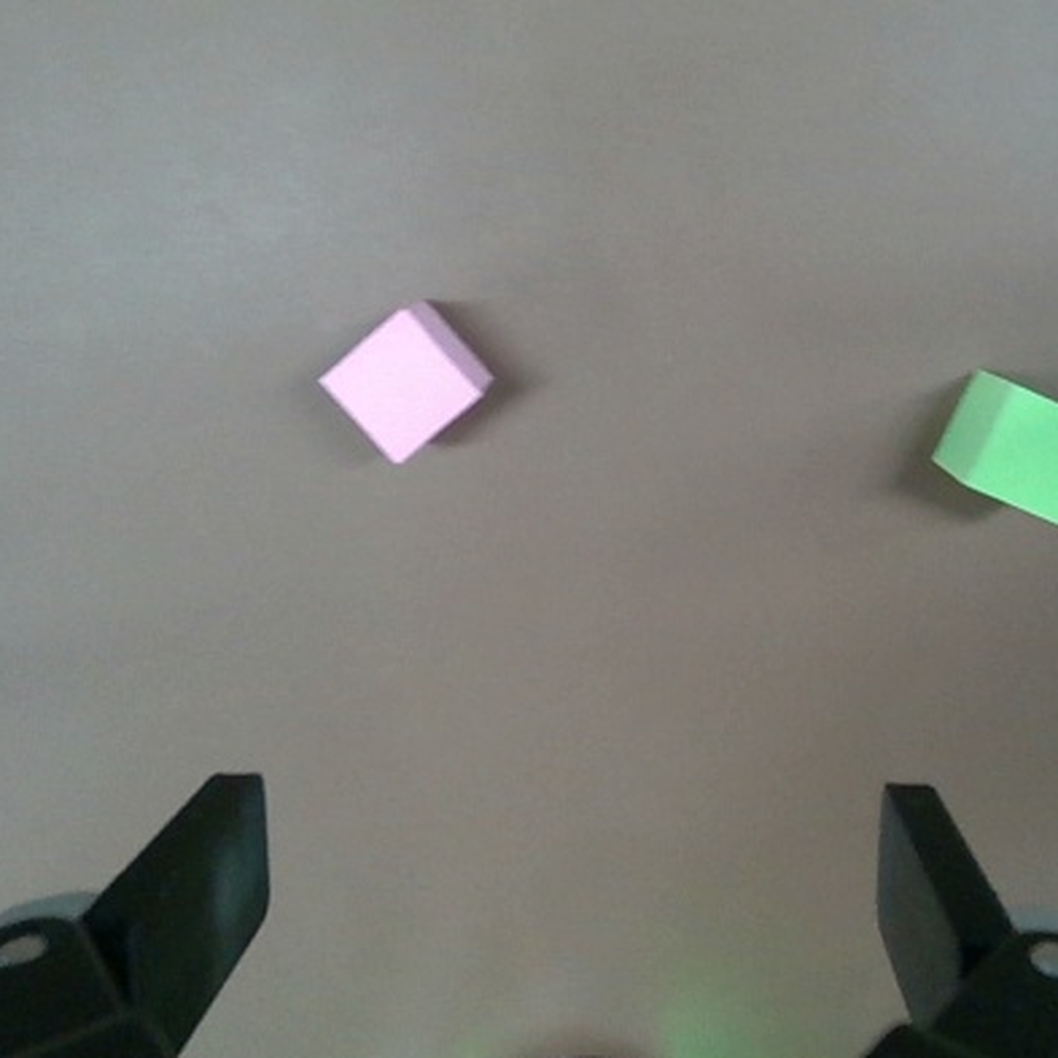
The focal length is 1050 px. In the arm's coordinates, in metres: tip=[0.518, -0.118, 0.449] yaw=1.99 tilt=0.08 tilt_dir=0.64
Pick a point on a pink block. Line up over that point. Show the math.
Pink block: at (407, 378)
Spot straight below the gripper: (609, 418)
Error right in the picture ≈ -0.103 m
Error up in the picture ≈ 0.033 m
Picture right, in the arm's axes = (cos(yaw), sin(yaw)) = (cos(1.99), sin(1.99)) = (-0.407, 0.913)
Picture up, in the arm's axes = (-sin(yaw), cos(yaw)) = (-0.913, -0.407)
Move = error right · picture right + error up · picture up = -0.103 · (-0.407, 0.913) + 0.033 · (-0.913, -0.407) = (0.012, -0.107) m
Target = tip + move = (0.518, -0.118) + (0.012, -0.107) = (0.530, -0.225) m
Distance to move = √(0.012² + (-0.107)²) = 0.108 m
Lined up before the move (within 0.02 m)? 0.108 ≥ 0.02, so no
